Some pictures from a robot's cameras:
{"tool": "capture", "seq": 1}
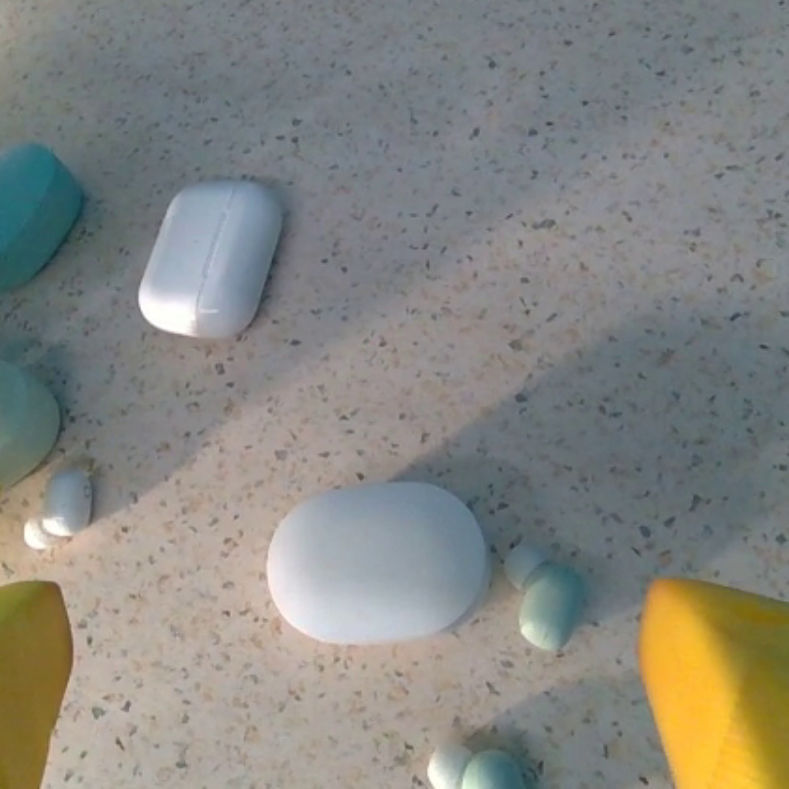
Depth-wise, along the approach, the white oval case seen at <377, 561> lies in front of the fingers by 0.078 m.
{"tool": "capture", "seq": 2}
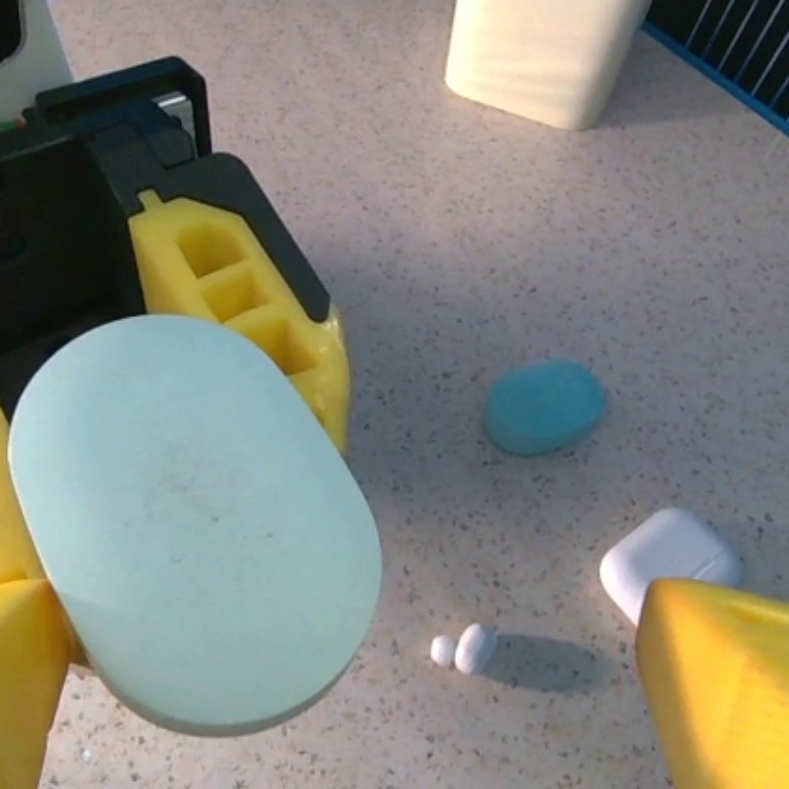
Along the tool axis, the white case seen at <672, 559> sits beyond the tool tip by 0.177 m.
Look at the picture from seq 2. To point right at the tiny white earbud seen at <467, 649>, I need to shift 0.049 m to the right and 0.171 m down.
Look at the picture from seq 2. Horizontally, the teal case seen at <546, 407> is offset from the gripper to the right.
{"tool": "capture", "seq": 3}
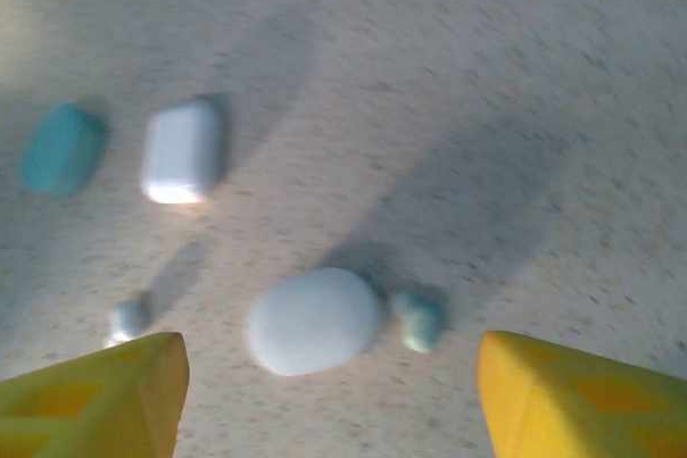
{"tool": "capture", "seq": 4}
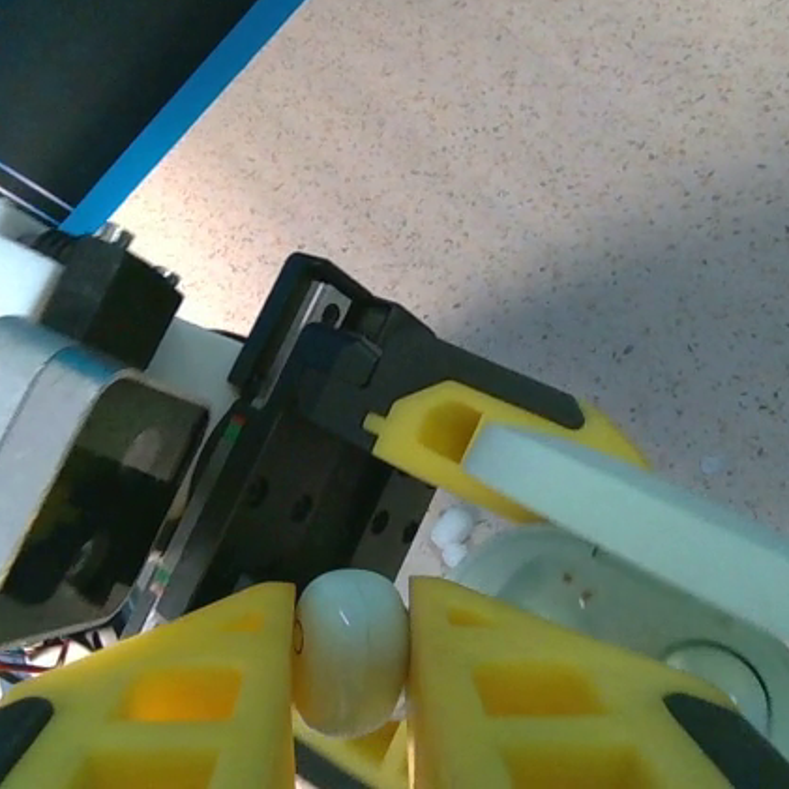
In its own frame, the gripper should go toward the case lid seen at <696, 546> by 0.038 m to the right and 0.017 m up.
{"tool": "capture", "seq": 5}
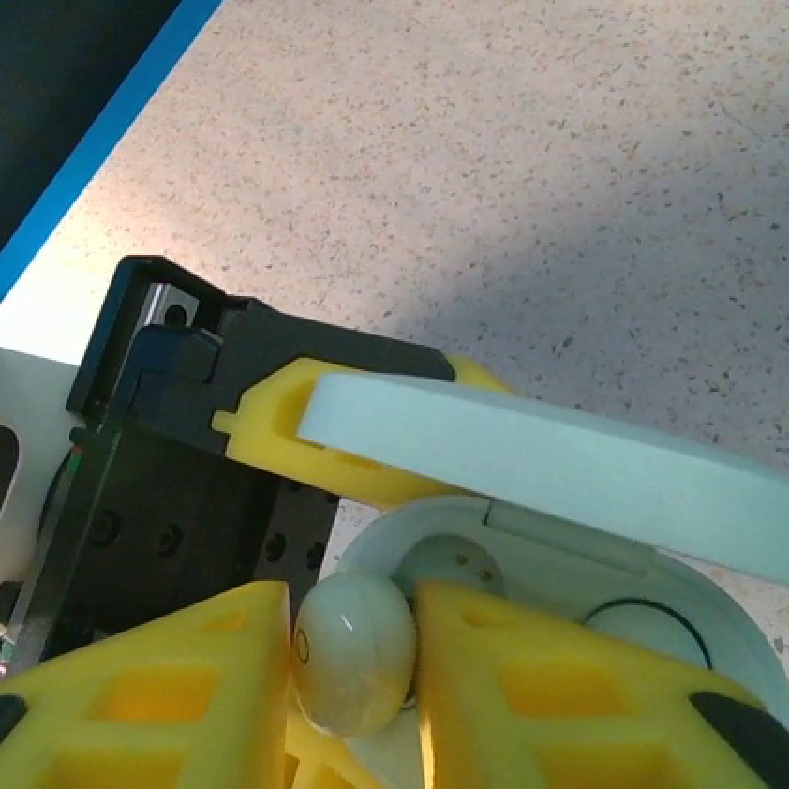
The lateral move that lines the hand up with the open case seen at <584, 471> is 0.019 m to the right.
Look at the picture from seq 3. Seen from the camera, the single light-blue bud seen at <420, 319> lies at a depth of 0.189 m.
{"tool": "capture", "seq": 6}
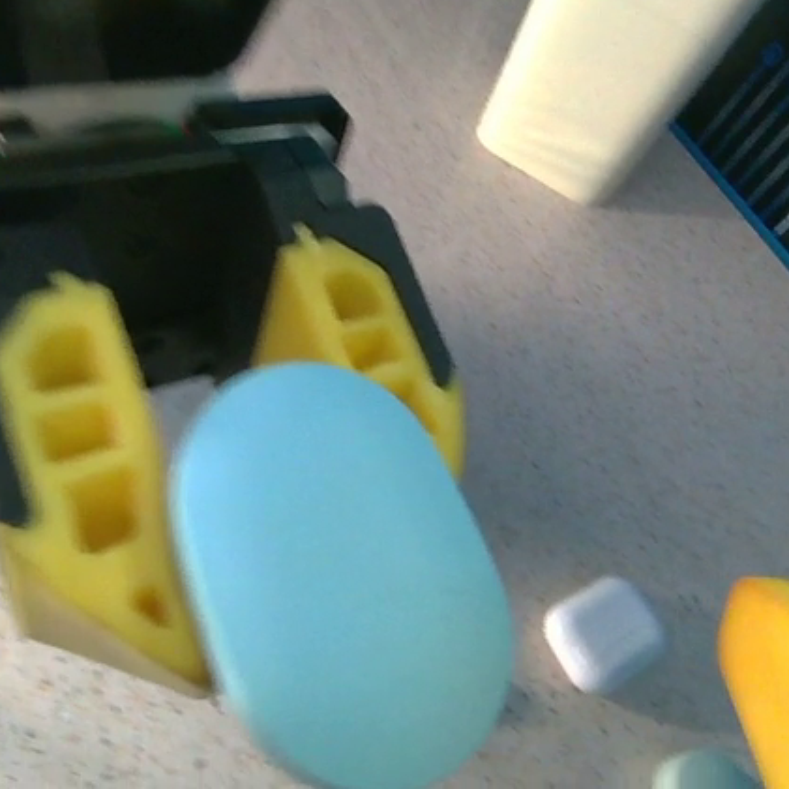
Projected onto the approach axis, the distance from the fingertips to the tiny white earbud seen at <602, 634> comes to 0.187 m.
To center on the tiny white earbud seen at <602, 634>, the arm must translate right.
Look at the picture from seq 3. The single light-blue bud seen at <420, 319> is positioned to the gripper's right.
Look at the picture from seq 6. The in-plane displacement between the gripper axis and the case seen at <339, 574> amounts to 0.002 m to the left and 0.003 m up.
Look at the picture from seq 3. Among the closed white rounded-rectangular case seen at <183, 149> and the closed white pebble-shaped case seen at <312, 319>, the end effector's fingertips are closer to the closed white pebble-shaped case.
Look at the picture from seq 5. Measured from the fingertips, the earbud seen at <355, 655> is 0.011 m away.
